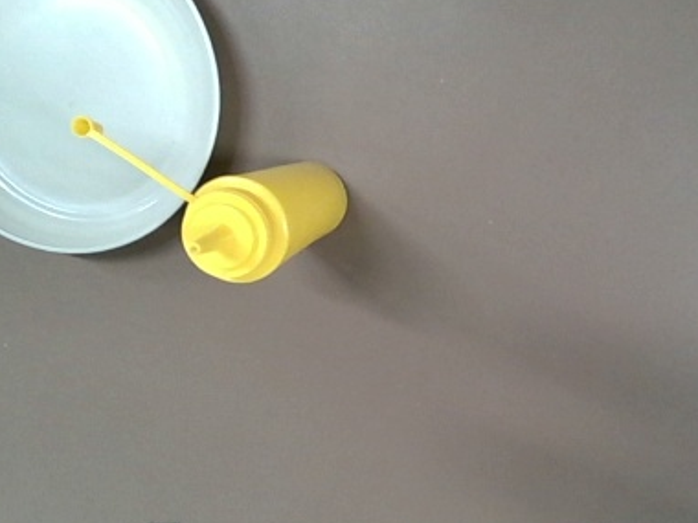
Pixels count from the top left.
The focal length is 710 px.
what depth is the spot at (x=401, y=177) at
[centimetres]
Approximately 44.3 centimeters.
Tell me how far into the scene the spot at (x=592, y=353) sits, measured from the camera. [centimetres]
Close to 43.9 centimeters.
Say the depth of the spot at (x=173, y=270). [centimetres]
48.5 centimeters or so.
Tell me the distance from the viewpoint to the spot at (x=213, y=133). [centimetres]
43.2 centimeters.
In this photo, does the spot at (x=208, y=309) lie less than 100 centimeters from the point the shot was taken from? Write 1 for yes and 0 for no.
1
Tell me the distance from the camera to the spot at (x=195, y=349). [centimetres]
It's roughly 49.2 centimeters from the lens.
